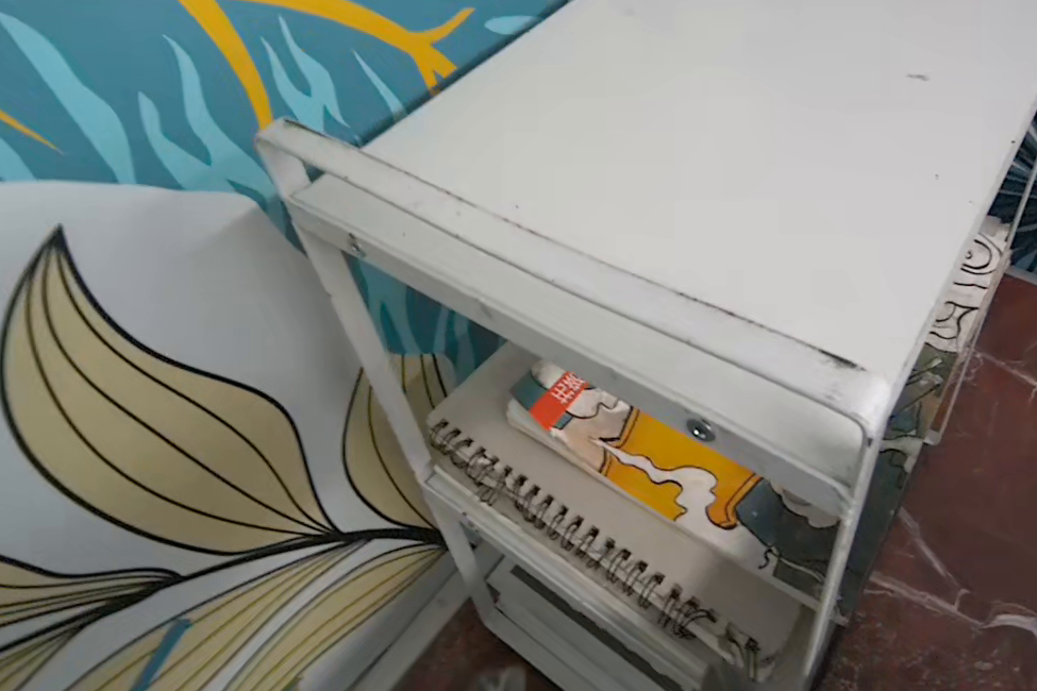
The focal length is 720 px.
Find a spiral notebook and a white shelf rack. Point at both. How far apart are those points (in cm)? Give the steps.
Spiral notebook: at (709, 602), depth ≈ 28.6 cm
White shelf rack: at (659, 195), depth ≈ 22.9 cm
Offset in the image plane ≈ 14.7 cm
Depth offset = 28.6 − 22.9 = 5.7 cm
Distance = √(offset in the image plane² + depth offset²) = √(14.7² + 5.7²) = 15.8 cm
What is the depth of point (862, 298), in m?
0.191
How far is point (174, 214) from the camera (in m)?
0.297
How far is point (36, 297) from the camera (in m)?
0.267
